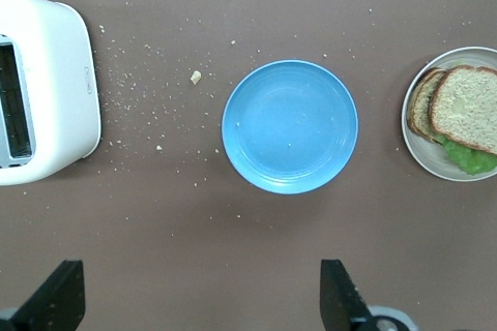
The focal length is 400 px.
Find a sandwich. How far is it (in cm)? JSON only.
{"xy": [479, 112], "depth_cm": 53.6}
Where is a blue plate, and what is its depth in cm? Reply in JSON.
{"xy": [289, 125], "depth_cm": 59.8}
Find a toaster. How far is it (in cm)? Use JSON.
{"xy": [10, 53], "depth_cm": 45.2}
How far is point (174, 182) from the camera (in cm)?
61.8
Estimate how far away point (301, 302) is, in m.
0.64
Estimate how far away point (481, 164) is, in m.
0.57
